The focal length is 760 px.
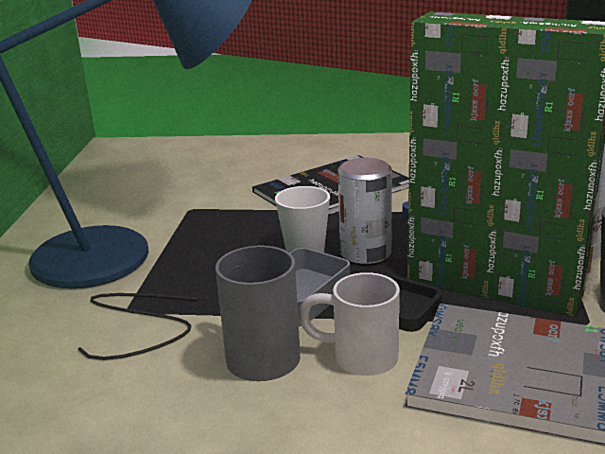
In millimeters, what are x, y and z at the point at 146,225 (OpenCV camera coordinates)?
(-220, -2, 1081)

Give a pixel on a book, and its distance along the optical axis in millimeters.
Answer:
[550, 378], 703 millimeters

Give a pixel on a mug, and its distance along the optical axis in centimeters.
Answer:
(259,312), 71.4 centimeters

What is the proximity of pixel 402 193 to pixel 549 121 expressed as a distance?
1.347 feet

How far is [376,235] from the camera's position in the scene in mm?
927

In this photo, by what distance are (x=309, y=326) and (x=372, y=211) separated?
20.0cm

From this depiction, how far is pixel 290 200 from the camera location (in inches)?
38.48

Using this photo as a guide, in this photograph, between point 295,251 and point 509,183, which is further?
point 295,251

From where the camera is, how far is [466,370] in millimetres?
722

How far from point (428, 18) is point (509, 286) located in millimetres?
307

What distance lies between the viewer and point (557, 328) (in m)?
0.78

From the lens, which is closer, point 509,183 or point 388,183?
point 509,183

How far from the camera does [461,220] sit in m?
0.84

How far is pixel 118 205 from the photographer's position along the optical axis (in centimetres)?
114.8

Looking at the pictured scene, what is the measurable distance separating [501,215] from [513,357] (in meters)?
0.16

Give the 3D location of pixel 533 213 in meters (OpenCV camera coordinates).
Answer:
(0.245, -0.015, 0.794)

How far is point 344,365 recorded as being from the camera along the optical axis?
0.76 m

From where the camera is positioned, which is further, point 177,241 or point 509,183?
point 177,241

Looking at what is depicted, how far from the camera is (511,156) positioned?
2.556 feet

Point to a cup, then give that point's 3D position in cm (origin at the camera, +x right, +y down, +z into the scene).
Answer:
[304,219], at (0.3, -0.9, 92.6)
